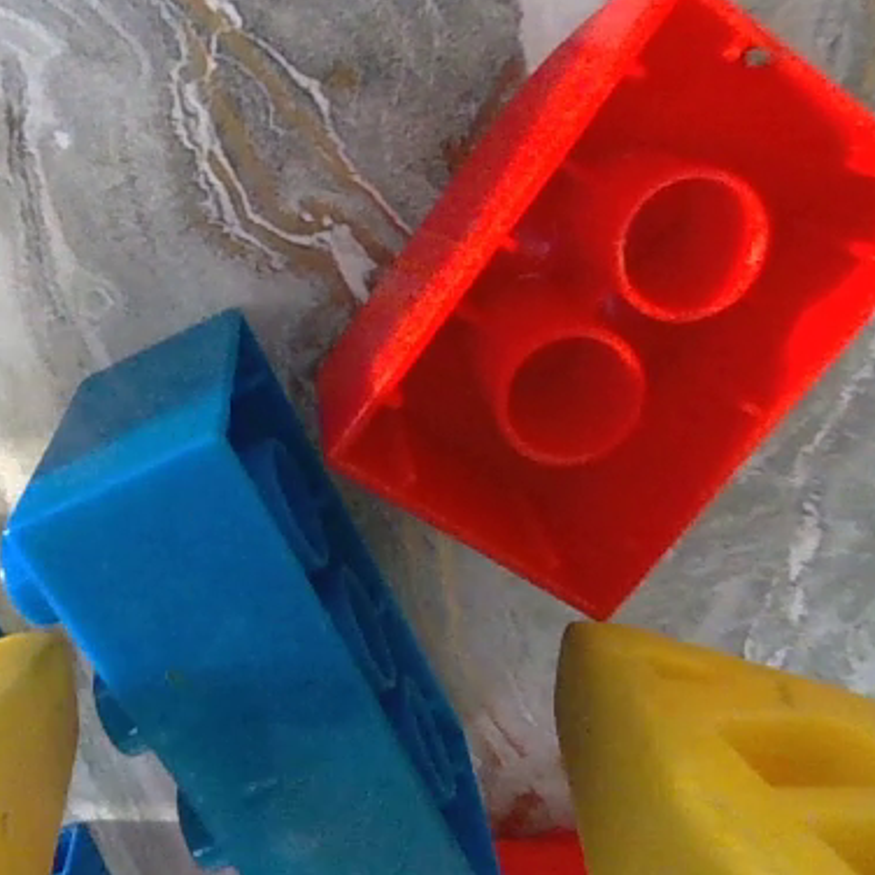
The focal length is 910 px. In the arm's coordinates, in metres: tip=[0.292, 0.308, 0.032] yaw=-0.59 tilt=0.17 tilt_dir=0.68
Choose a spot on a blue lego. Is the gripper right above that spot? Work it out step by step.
Blue lego: pixel (238, 629)
Spot straight below the gripper: (318, 670)
Gap right in the image ≈ -0.007 m
Gap up in the image ≈ 0.017 m
Image right, in the arm's axes = (cos(yaw), sin(yaw)) = (cos(-0.59), sin(-0.59)) = (0.831, -0.556)
Image up, in the arm's axes = (-sin(yaw), cos(yaw)) = (0.556, 0.831)
Move = gap right × image right + gap up × image up = -0.007 × (0.831, -0.556) + 0.017 × (0.556, 0.831) = (0.004, 0.018) m
Target = tip + move = (0.292, 0.308) + (0.004, 0.018) = (0.296, 0.326) m
Length of the move = √(0.004² + 0.018²) = 0.018 m
Lined up (within 0.02 m)? 0.018 < 0.02, so yes
